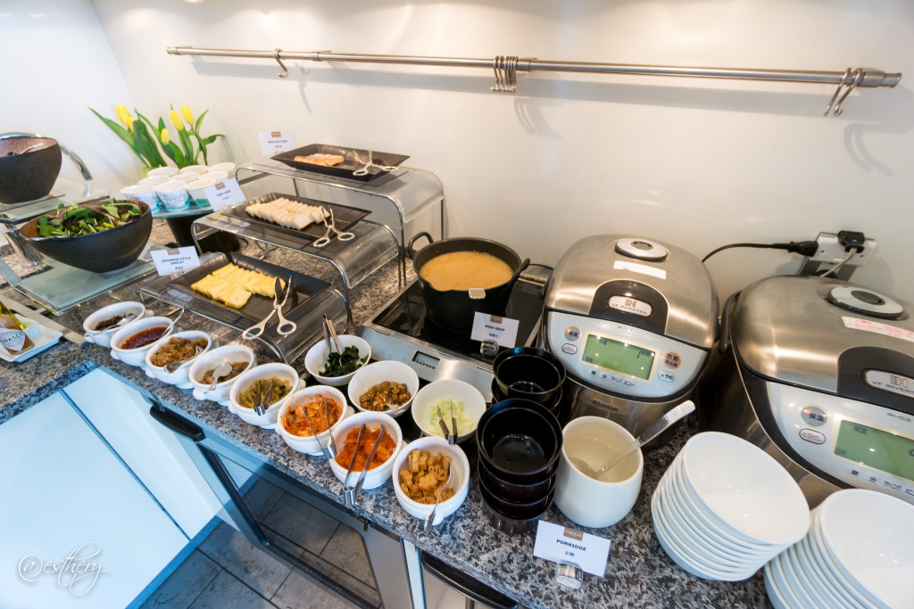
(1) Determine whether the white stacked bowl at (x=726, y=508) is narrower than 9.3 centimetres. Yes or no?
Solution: no
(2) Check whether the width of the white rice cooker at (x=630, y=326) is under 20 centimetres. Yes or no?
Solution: no
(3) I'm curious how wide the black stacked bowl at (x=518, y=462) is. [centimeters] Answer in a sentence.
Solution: I'd say 9.9 centimetres.
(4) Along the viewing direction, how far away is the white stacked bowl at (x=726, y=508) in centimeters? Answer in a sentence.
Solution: It's 51.9 centimetres away.
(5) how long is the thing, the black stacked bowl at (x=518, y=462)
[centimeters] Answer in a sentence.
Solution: It measures roughly 16.7 centimetres.
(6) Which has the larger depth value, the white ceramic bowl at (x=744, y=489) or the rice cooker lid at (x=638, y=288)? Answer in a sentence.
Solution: The rice cooker lid is deeper.
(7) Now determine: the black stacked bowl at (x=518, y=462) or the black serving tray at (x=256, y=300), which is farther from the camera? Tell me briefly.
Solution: The black serving tray, by depth.
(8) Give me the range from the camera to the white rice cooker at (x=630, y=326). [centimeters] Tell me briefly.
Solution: Somewhere near 60.6 centimetres.
